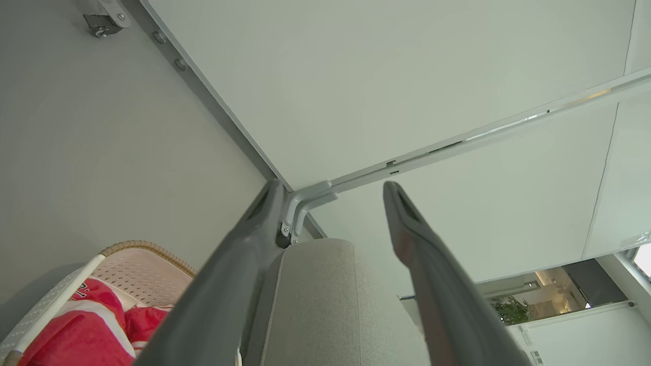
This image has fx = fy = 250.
Operator: Next: the point at (x=496, y=24) or the point at (x=570, y=270), which is closer to the camera? Tell me briefly.
Robot: The point at (x=496, y=24) is in front.
Operator: Depth of the point at (x=164, y=151) from the viewer (m)? Tell me briefly.
Robot: It's 0.621 metres away.
Operator: What's the camera depth reading for the point at (x=528, y=141) (m)? Tell me briefly.
Robot: It's roughly 0.837 metres from the lens.
